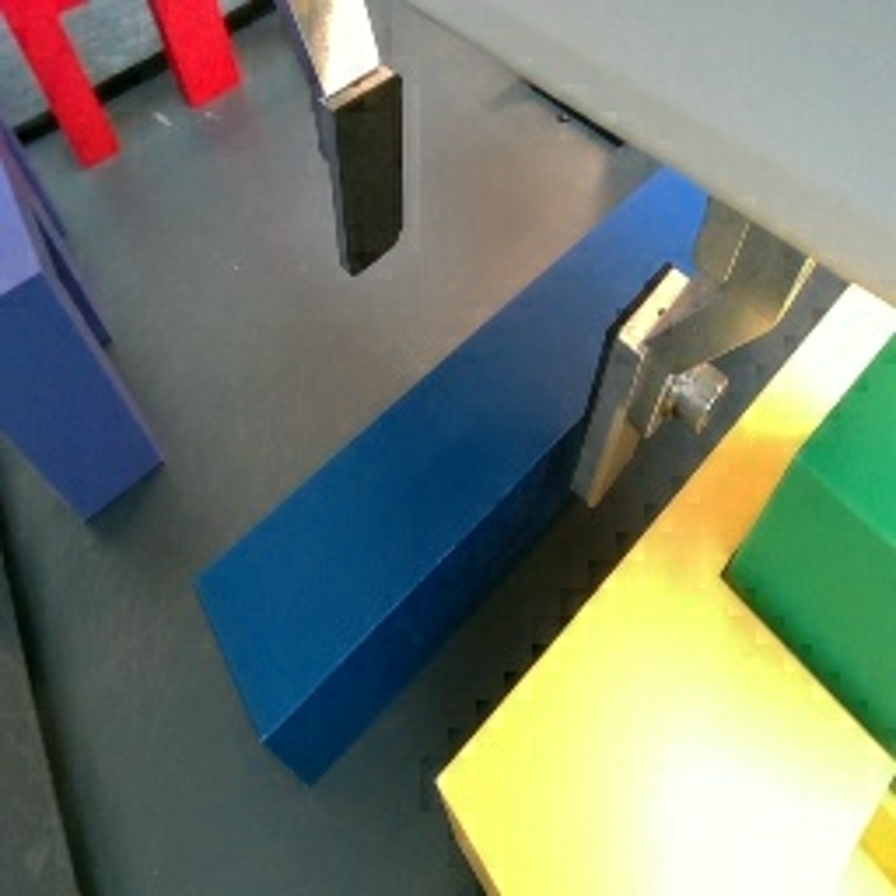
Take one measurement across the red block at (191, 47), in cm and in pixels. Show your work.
True span ≈ 3.2 cm
Opposite edges: (168, 55), (227, 36)
Span in pixels = √((227 - 168)² + (55 - 36)²) = 62 px
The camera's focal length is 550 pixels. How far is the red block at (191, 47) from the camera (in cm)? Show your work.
Depth = focal length × true span / span in pixels = 550 × 3.2 / 62 = 28.4 cm
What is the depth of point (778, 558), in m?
0.09
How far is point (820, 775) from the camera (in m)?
0.09
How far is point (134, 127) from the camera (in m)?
0.30
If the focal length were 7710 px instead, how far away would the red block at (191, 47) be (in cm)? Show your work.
Depth = focal length × true span / span in pixels = 7710 × 3.2 / 62 = 397.9 cm
